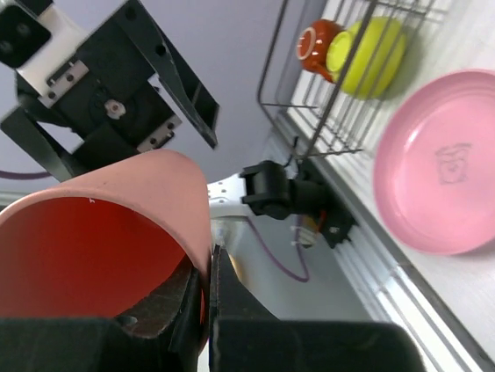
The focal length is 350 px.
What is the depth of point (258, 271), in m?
0.874
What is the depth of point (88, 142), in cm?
28.1
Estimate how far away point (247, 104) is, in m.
0.805
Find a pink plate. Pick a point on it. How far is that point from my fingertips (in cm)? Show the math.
Where the fingertips would meet: pixel (208, 252), depth ≈ 14.9 cm
Pink plate: pixel (435, 158), depth ≈ 40.3 cm
Ahead = object depth − fingertip depth = 40.3 − 14.9 = 25.4 cm
Right of the fingertips ≈ 25.9 cm
Down from the fingertips ≈ -7.8 cm
Distance = √(ahead² + right² + down²) = √(25.4² + 25.9² + (-7.8)²) = 37.1 cm
